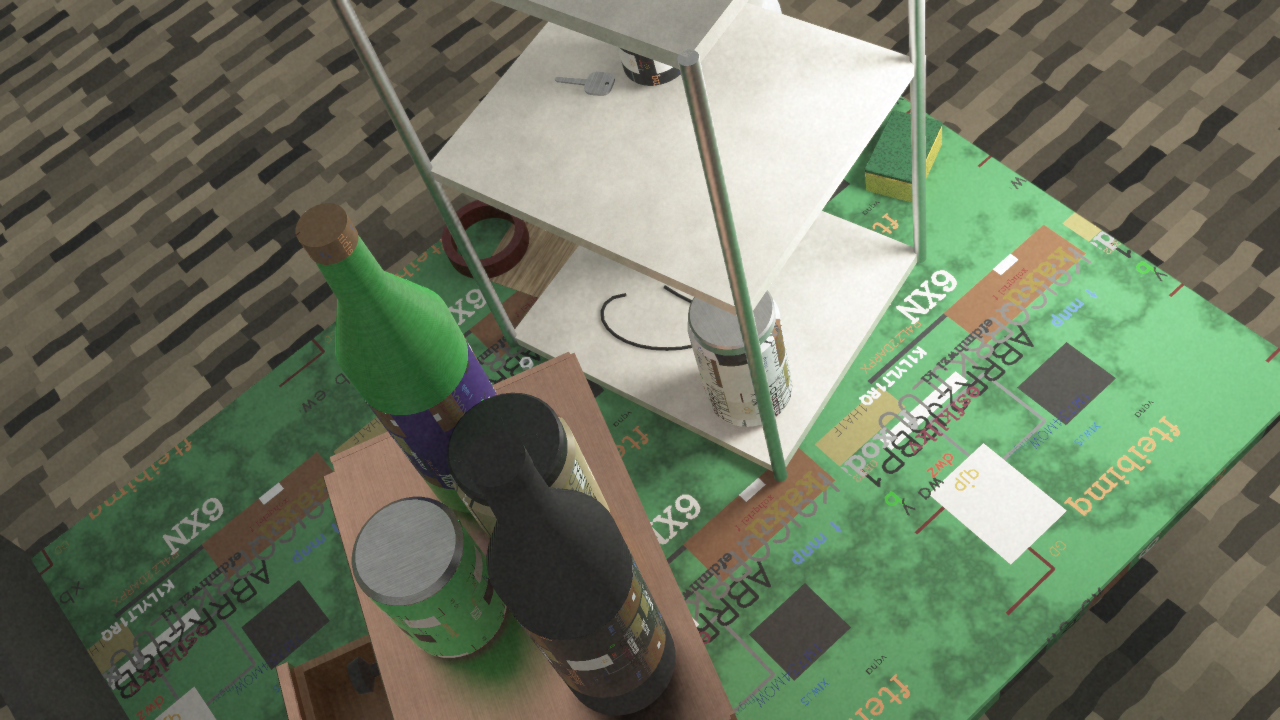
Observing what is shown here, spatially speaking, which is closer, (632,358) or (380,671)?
(380,671)

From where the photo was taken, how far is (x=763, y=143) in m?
1.148

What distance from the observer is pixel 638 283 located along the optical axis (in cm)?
145.4

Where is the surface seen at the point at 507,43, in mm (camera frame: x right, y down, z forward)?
(-269, -643, 2693)

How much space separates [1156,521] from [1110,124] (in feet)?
4.167

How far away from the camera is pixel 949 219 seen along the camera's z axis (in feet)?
4.722

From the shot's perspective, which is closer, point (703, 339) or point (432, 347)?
point (432, 347)

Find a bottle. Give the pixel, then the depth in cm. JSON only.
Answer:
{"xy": [571, 582], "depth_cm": 70.0}

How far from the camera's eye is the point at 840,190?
148.6cm

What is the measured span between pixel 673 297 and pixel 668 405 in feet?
0.437

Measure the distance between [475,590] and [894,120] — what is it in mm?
836

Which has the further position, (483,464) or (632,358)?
(632,358)

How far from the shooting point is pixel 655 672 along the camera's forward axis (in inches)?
33.10

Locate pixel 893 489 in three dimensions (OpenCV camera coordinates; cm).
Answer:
(24.7, 12.6, 129.1)

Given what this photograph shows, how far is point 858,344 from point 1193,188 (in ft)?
3.725

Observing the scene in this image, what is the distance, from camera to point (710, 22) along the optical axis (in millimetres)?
832

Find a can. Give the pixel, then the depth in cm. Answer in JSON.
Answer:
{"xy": [428, 577], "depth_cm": 82.2}

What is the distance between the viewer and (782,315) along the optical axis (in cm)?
139.8

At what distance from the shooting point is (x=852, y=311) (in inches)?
54.50
